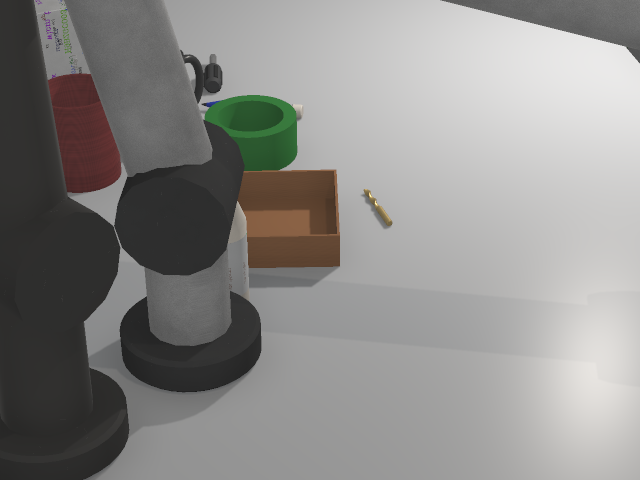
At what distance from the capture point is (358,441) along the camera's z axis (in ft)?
4.35

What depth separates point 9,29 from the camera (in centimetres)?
108.5

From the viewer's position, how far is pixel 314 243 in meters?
1.55

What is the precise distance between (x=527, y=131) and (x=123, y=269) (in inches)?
20.97

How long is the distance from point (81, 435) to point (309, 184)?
0.48 m

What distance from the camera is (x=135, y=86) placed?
4.104 ft

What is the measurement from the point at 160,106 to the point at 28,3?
0.639 feet

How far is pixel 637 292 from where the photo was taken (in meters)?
1.52

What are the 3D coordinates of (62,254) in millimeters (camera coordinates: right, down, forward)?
(-200, 11, 1181)

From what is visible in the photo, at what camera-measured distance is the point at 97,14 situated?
4.001ft

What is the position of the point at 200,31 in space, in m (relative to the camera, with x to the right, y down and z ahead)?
(-0.161, -0.281, 2.053)

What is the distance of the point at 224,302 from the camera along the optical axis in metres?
1.39

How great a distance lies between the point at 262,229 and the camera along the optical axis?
1.62 meters

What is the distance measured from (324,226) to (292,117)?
0.570 ft

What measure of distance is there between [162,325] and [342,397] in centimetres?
17.6

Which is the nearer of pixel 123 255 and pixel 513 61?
pixel 123 255

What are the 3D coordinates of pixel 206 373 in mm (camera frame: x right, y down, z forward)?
(-102, 120, 1374)

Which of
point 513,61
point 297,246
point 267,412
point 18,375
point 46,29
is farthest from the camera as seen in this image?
point 513,61

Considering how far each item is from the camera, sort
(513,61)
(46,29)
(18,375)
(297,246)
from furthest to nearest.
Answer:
(513,61)
(46,29)
(297,246)
(18,375)

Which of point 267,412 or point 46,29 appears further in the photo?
point 46,29

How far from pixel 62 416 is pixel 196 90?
2.045ft

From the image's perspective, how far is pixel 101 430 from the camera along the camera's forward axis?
1.29 metres
